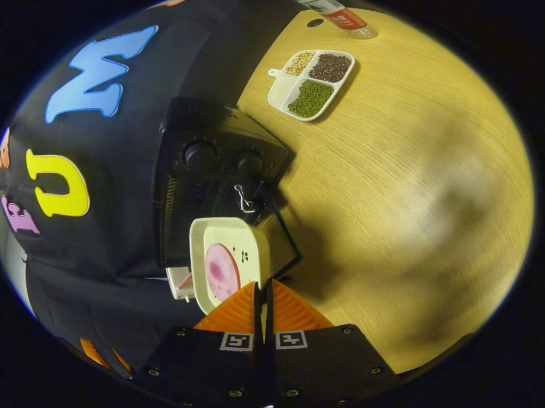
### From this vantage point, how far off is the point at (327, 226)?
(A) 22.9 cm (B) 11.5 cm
A

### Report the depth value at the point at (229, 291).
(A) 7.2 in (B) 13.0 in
A

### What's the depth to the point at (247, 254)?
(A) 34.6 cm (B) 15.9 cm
B

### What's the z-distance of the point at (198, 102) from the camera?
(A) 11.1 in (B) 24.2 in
A

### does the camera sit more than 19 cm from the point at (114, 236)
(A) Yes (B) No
A

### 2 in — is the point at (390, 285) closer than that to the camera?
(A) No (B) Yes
A

